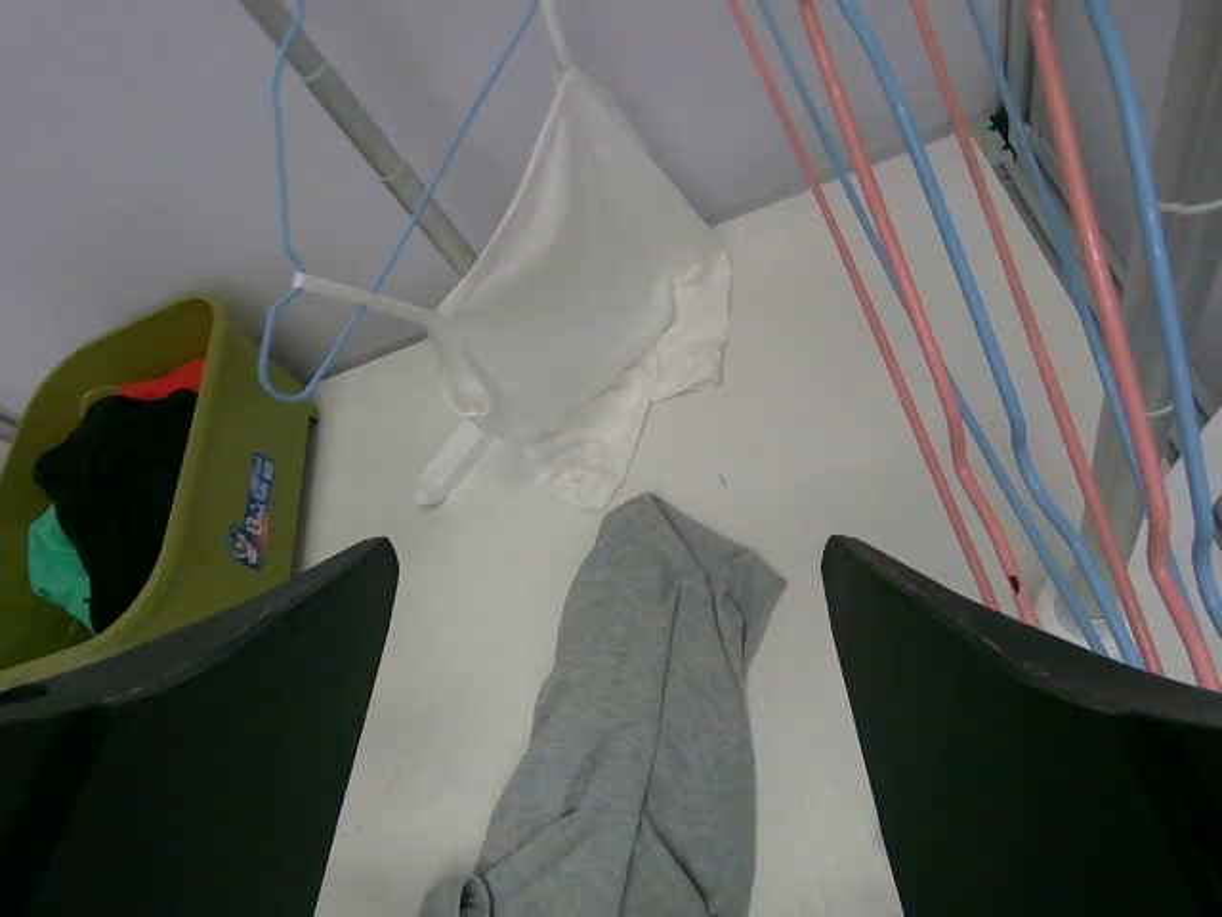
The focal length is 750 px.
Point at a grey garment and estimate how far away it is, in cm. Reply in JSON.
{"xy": [625, 810], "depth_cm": 49.3}
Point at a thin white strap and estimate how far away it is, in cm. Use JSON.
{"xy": [558, 46], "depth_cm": 51.5}
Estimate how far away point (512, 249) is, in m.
0.536
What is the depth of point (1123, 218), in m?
0.577
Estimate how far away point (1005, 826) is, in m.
0.082
